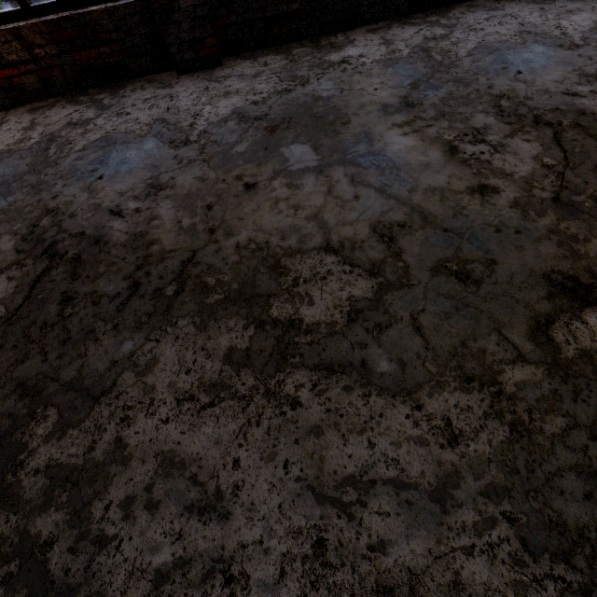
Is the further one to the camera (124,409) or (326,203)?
(326,203)

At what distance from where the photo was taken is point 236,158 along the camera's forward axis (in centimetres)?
290

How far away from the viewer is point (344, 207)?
2441mm

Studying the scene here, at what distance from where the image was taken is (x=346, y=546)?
1373 millimetres

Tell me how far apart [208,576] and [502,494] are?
142 centimetres

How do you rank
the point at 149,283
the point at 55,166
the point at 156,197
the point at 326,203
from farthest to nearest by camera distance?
1. the point at 55,166
2. the point at 156,197
3. the point at 326,203
4. the point at 149,283

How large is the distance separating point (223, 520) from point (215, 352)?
0.89 m

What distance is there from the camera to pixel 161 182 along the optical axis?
2.81m

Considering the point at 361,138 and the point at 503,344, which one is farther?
the point at 361,138

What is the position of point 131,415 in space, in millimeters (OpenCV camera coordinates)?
(-978, 688, 1754)

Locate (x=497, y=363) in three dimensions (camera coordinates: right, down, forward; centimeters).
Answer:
(115, 37, 172)

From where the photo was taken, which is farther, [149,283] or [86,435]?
[149,283]

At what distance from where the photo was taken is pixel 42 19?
3.31 metres

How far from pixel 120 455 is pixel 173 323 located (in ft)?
2.66

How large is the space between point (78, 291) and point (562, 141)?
4.19 metres

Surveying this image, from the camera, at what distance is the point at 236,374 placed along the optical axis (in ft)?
5.98

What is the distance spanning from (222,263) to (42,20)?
12.3ft

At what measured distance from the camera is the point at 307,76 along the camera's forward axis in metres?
3.56

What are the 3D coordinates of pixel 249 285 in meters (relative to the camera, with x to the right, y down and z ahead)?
(-0.35, -0.09, 2.14)

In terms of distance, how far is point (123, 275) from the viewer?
2287 millimetres

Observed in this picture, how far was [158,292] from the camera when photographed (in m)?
2.18

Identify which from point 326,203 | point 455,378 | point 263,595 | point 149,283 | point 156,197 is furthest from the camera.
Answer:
point 156,197

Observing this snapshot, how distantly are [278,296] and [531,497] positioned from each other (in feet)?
5.56
